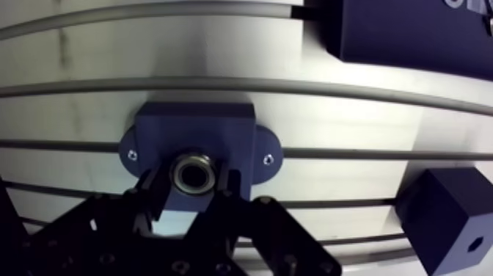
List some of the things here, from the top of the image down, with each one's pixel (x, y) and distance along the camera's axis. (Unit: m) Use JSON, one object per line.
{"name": "dark blue box", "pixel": [434, 35], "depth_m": 0.155}
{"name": "dark blue mounting block", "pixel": [229, 133], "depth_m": 0.170}
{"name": "silver metal ring", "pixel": [193, 174], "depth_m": 0.177}
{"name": "dark blue cube", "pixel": [446, 214], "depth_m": 0.183}

